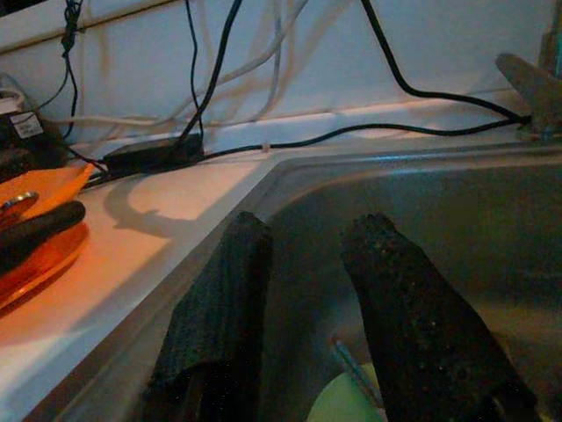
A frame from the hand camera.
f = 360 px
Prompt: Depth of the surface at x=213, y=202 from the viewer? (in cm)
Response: About 34.7 centimetres

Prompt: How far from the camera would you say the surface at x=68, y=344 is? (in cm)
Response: About 19.6 centimetres

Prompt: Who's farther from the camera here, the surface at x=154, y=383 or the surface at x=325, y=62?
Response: The surface at x=325, y=62

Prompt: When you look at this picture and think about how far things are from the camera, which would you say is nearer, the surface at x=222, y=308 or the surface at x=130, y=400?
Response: The surface at x=222, y=308

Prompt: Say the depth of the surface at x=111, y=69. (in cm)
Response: About 50.9 centimetres

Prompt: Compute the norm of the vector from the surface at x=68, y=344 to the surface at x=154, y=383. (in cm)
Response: About 17.7 centimetres

